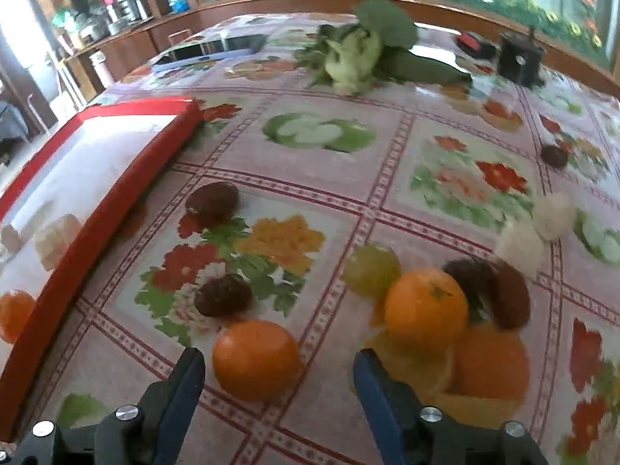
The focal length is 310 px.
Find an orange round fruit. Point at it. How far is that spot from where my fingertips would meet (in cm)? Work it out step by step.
Where the fingertips would meet: pixel (278, 359), depth ≈ 12.9 cm
Orange round fruit: pixel (257, 361), depth ≈ 10.6 cm
Forward = object depth − fingertip depth = 10.6 − 12.9 = -2.3 cm
Right of the fingertips ≈ -0.8 cm
Down from the fingertips ≈ -0.6 cm
Straight-line distance = √(forward² + right² + down²) = √((-2.3)² + (-0.8)² + (-0.6)²) = 2.5 cm
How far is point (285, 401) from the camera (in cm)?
12.1
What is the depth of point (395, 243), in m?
0.149
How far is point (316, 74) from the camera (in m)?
0.239
